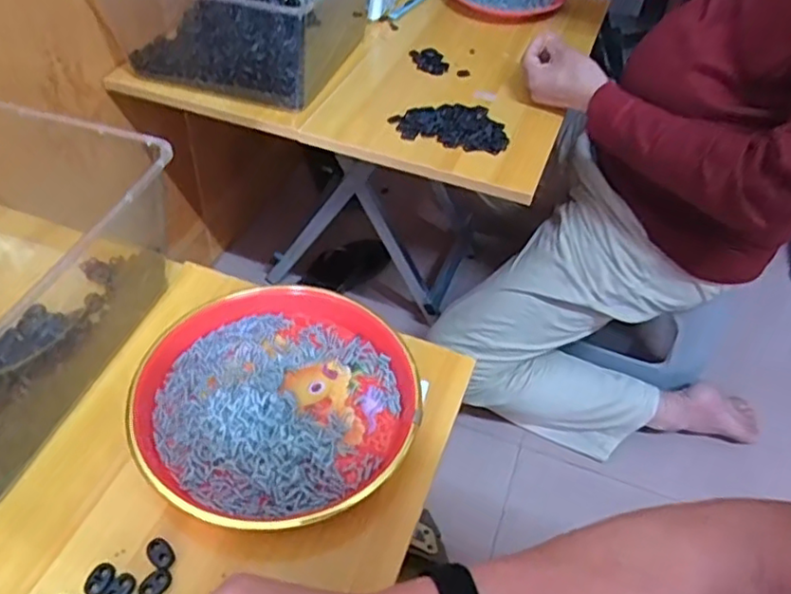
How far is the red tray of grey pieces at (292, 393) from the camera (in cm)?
52.7
